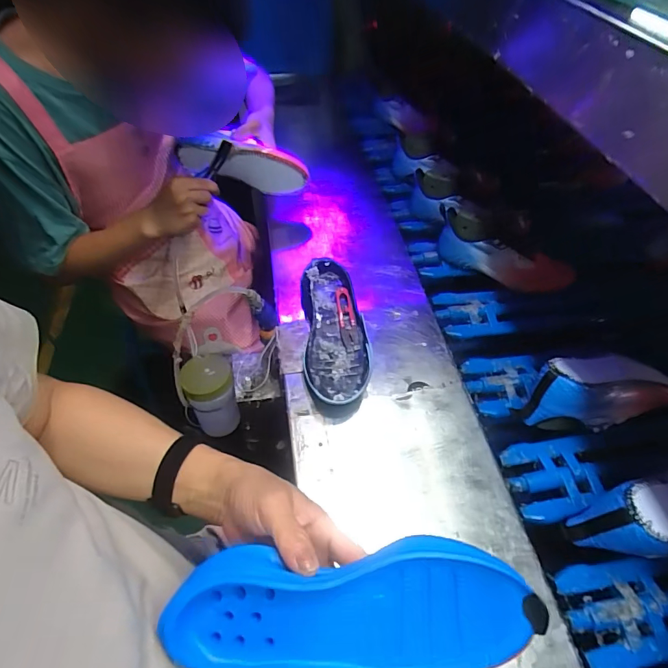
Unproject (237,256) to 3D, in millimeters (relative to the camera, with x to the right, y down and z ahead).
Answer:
(-215, -172, 917)

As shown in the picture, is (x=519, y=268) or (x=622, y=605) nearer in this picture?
(x=622, y=605)

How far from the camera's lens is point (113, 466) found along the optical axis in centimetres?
38.2

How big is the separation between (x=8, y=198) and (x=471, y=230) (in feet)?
2.449

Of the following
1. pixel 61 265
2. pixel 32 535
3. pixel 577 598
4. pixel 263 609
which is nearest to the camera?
pixel 32 535

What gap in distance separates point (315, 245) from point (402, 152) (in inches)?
15.97

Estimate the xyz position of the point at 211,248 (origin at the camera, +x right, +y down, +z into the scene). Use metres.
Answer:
(-0.262, -0.182, 0.884)

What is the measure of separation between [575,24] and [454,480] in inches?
18.31

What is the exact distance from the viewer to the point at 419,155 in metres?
0.924

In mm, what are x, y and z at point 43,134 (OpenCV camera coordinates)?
(-426, -292, 606)

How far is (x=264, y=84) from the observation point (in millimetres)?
857

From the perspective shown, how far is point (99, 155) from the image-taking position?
2.232 feet

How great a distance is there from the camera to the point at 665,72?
0.938 ft

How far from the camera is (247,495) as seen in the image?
0.343m

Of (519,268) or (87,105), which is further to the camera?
(519,268)

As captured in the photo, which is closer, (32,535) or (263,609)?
(32,535)

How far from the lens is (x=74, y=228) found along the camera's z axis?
68.5cm

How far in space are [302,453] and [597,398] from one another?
370 mm

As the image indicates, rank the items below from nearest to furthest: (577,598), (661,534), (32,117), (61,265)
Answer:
1. (661,534)
2. (577,598)
3. (32,117)
4. (61,265)

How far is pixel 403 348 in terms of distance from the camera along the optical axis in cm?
60.5

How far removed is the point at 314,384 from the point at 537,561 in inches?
12.17

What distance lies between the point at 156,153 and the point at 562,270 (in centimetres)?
75.4

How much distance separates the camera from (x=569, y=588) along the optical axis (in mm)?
444
